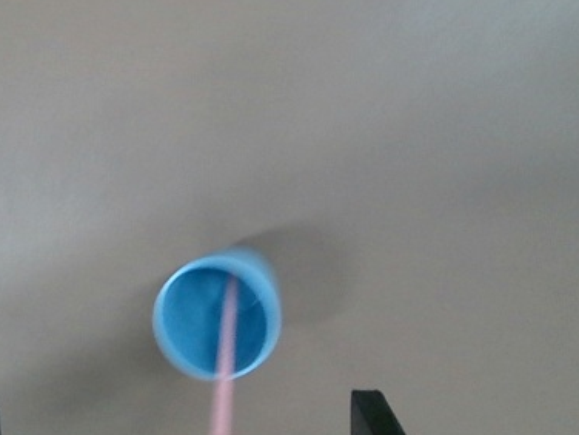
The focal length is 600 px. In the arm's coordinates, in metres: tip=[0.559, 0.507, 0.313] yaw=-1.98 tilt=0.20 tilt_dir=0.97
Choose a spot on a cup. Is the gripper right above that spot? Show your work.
Cup: at (193, 337)
Going straight down, the gripper lands at: (278, 230)
Error right in the image: about -0.058 m
Error up in the image: about -0.071 m
Image right, in the arm's axes = (cos(yaw), sin(yaw)) = (cos(-1.98), sin(-1.98)) = (-0.398, -0.917)
Image up, in the arm's axes = (-sin(yaw), cos(yaw)) = (0.917, -0.398)
Move = error right * image right + error up * image up = -0.058 * (-0.398, -0.917) + (-0.071) * (0.917, -0.398) = (-0.042, 0.081) m
Target = tip + move = (0.559, 0.507) + (-0.042, 0.081) = (0.517, 0.588) m
Distance to move = sqrt((-0.042)^2 + 0.081^2) = 0.091 m
Lined up (within 0.02 m)? 0.091 >= 0.02, so no
